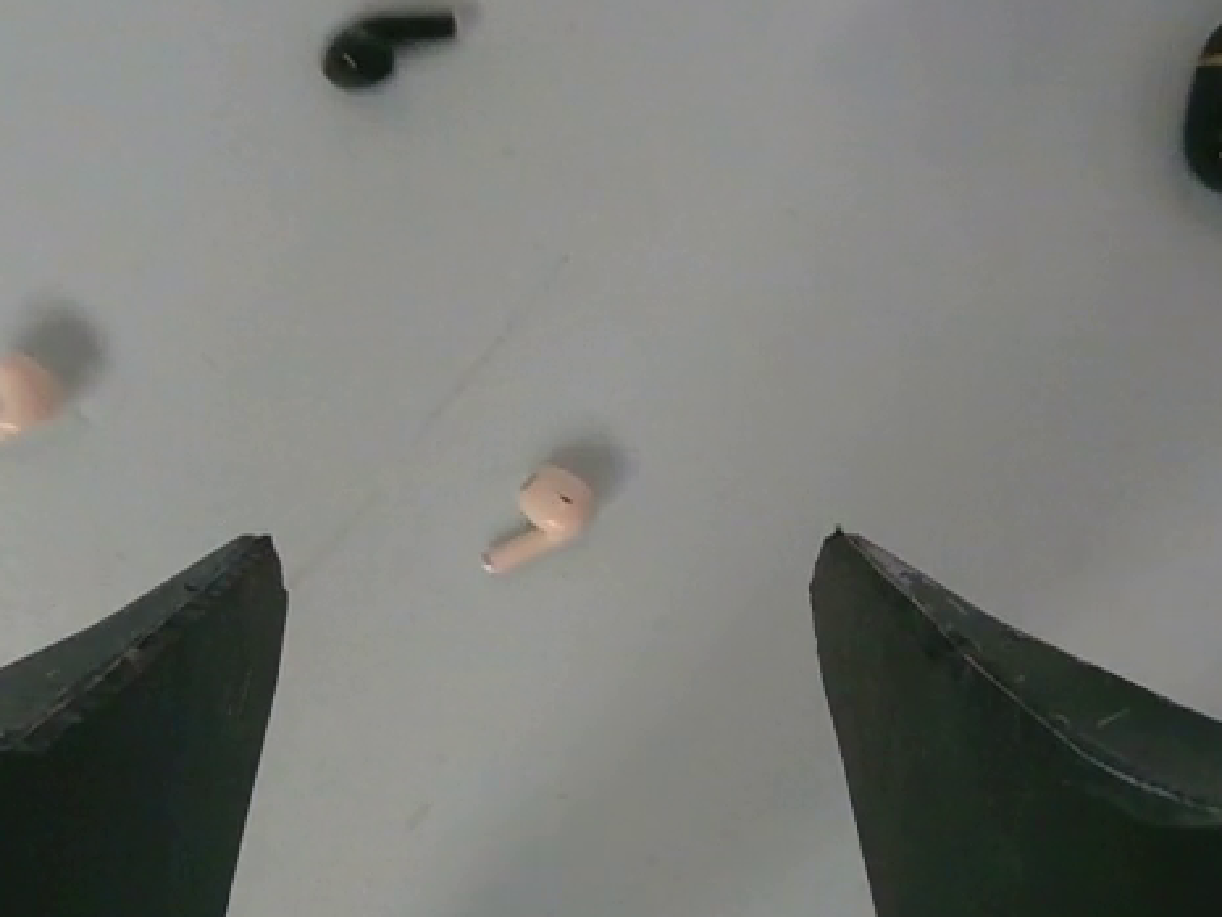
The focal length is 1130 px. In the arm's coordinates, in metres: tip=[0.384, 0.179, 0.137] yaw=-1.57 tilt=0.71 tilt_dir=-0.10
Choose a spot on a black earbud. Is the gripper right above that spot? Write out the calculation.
Black earbud: at (358, 53)
Where the gripper would land: (505, 404)
Gap right in the picture ≈ -0.031 m
Gap up in the picture ≈ 0.079 m
Picture right, in the arm's axes = (cos(yaw), sin(yaw)) = (cos(-1.57), sin(-1.57)) = (0.001, -1.000)
Picture up, in the arm's axes = (-sin(yaw), cos(yaw)) = (1.000, 0.001)
Move = gap right × picture right + gap up × picture up = -0.031 × (0.001, -1.000) + 0.079 × (1.000, 0.001) = (0.079, 0.031) m
New position = tip + move = (0.384, 0.179) + (0.079, 0.031) = (0.463, 0.210) m
Length of the move = √(0.079² + 0.031²) = 0.085 m
Lined up (within 0.02 m)? 0.085 ≥ 0.02, so no
